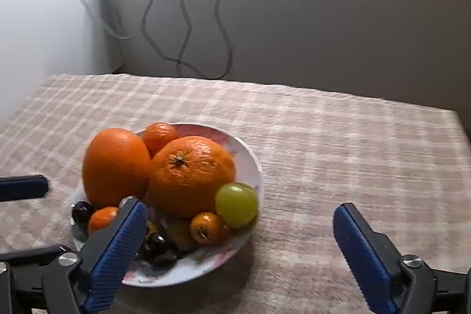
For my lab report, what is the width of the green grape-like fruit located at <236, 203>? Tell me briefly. Just about 0.031 m.
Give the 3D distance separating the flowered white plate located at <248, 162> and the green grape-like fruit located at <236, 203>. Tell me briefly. Looks like 0.065 m.
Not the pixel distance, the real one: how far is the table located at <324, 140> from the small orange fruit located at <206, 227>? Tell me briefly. Somewhere around 0.178 m.
